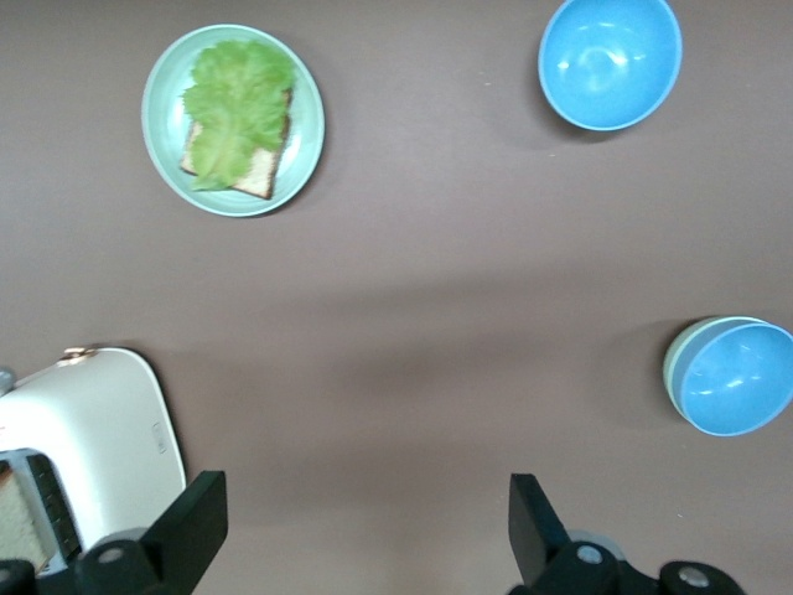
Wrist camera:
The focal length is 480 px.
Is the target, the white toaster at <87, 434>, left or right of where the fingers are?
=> left
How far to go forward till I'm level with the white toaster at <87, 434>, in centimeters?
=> 30.8 cm
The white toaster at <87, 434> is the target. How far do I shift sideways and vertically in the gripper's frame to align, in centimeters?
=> 30.6 cm to the left / 9.8 cm down
